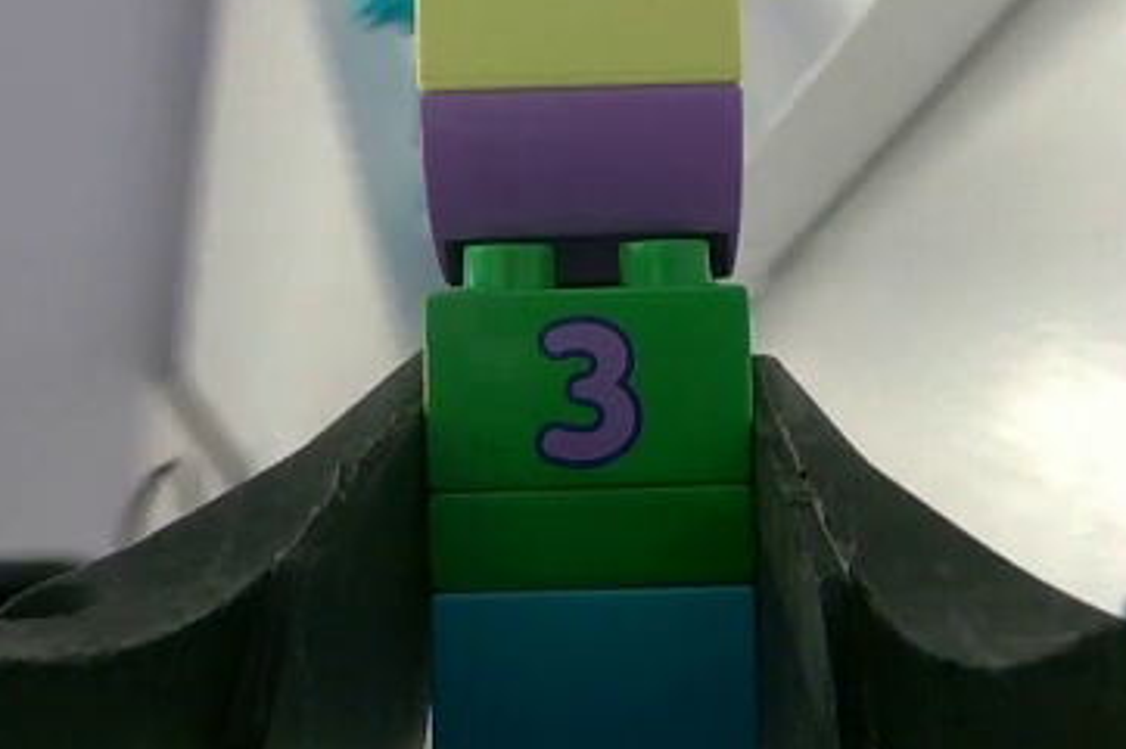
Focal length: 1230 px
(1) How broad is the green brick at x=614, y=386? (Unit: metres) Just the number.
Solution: 0.019
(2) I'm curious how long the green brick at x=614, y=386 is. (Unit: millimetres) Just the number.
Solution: 32
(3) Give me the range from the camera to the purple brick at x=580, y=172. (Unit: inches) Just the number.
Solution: 4.8
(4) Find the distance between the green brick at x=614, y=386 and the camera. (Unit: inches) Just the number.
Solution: 4.7
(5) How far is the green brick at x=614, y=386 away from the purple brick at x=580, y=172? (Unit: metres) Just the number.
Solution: 0.021
